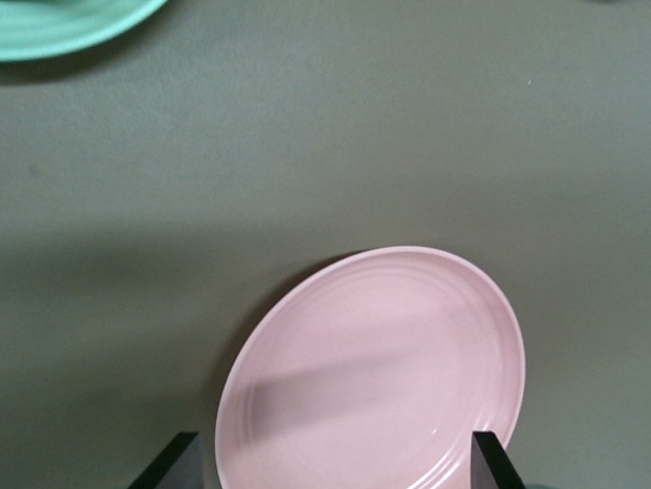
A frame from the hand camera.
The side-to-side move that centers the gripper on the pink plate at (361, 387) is 0.7 cm to the right.
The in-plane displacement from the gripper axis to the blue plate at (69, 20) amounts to 11.0 cm to the left and 16.1 cm up.
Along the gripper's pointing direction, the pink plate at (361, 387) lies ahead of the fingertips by 11.3 cm.
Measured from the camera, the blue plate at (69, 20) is 18.2 cm away.
